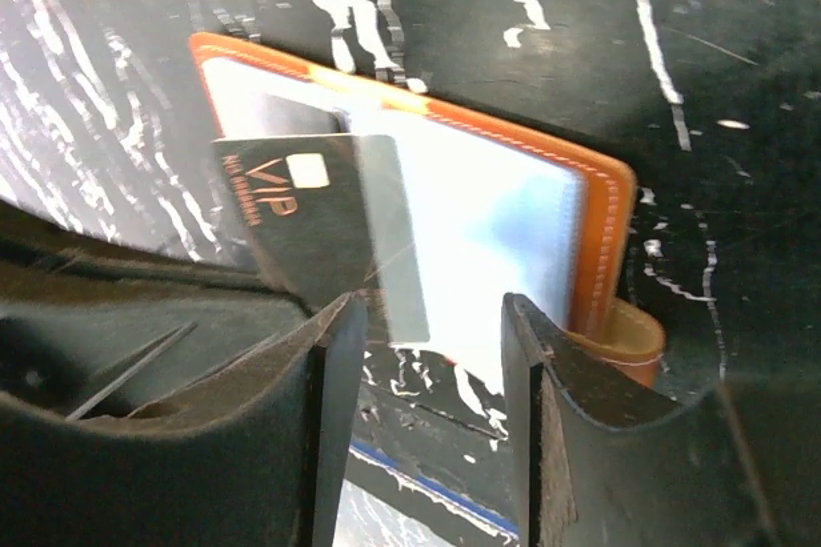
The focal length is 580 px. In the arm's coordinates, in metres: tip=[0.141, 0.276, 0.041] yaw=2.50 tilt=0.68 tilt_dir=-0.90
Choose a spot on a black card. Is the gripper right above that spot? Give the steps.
Black card: at (315, 185)
Where the gripper would land: (475, 263)
Offset right in the image ~ -0.047 m
Offset up in the image ~ 0.013 m
Image right, in the arm's axes = (cos(yaw), sin(yaw)) = (cos(2.50), sin(2.50)) = (-0.801, 0.598)
Image up, in the arm's axes = (-sin(yaw), cos(yaw)) = (-0.598, -0.801)
Move = offset right * image right + offset up * image up = -0.047 * (-0.801, 0.598) + 0.013 * (-0.598, -0.801) = (0.030, -0.039) m
Goal = tip + move = (0.141, 0.276) + (0.030, -0.039) = (0.171, 0.237) m
Length of the move = sqrt(0.030**2 + (-0.039)**2) = 0.049 m
Lined up (within 0.02 m)? 0.049 >= 0.02, so no
